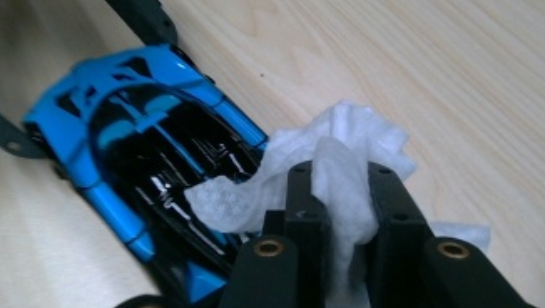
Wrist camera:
[request] What distance separates the crumpled white wipe near (346,143) from the camera? Give it in inches. Digits only.
[reply] 3.6
[request] How big is the depth gap between point (218,35) and point (407,261)? Give it in inches. Digits only.
[reply] 5.1
[request] Estimate the camera's range to the car near (136,153). Give it in inches. Digits only.
[reply] 5.2
[request] Tell me how far into the scene point (106,25) sits, measured from the camera. Give it in inches. Digits only.
[reply] 7.9
[request] Along the viewing direction, how far away is point (44,221)? Give it in inches. Digits only.
[reply] 5.7
